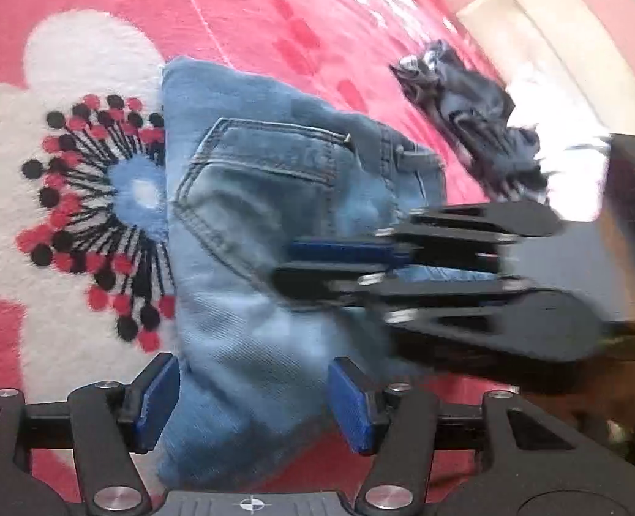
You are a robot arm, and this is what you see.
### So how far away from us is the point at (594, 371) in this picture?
14.7 centimeters

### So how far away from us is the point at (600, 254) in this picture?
18.3 centimeters

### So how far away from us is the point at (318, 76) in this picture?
41.5 centimeters

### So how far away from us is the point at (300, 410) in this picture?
18.0 centimeters

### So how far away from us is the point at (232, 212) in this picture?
20.1 centimeters

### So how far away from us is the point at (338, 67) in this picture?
45.6 centimeters

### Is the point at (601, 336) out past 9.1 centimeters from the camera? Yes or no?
yes

